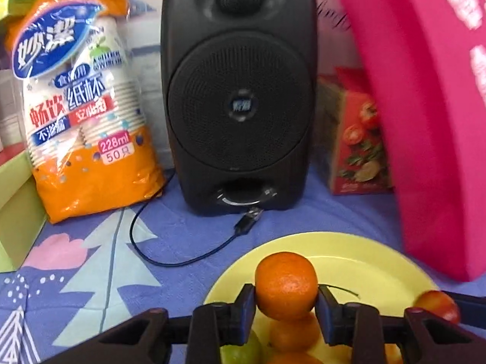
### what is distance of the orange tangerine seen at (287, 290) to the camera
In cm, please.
13.4 cm from the camera.

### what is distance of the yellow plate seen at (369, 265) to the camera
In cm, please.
23.2 cm from the camera.

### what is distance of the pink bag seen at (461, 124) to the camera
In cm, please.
17.5 cm from the camera.

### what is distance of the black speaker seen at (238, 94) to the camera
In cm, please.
20.2 cm from the camera.

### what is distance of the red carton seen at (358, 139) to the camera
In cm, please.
26.9 cm from the camera.

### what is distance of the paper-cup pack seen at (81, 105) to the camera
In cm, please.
20.0 cm from the camera.

